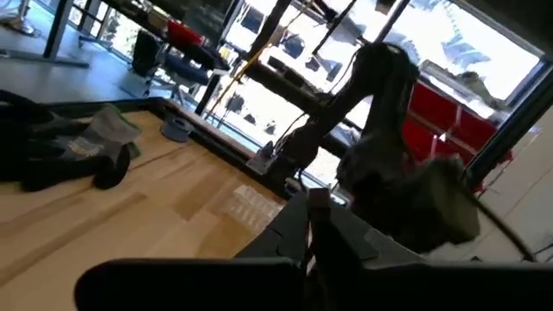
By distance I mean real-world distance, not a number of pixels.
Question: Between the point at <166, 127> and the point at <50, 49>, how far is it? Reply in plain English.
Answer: They're about 319.8 cm apart.

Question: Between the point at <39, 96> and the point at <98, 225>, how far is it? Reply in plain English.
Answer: They're about 264.0 cm apart.

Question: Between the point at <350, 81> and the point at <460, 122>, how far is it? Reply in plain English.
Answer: They're about 242.5 cm apart.

